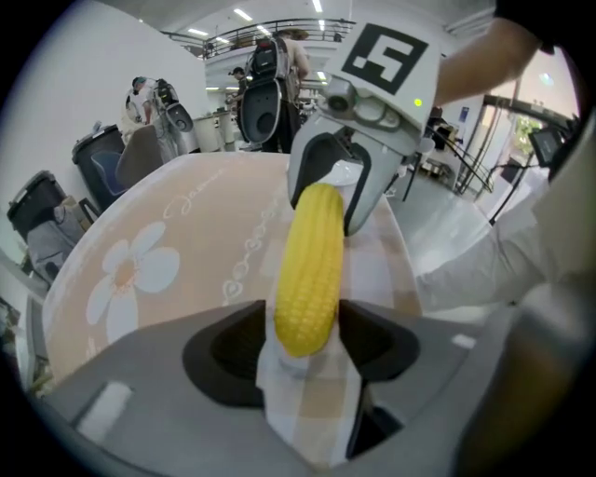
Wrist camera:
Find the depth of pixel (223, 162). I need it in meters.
0.29 meters
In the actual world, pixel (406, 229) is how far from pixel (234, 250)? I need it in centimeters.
160 centimeters
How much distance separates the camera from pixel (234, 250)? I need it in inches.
5 inches
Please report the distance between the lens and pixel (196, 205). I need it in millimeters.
176 millimeters
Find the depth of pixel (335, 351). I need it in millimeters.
79 millimeters
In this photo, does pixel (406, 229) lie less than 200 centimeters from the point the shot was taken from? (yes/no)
yes
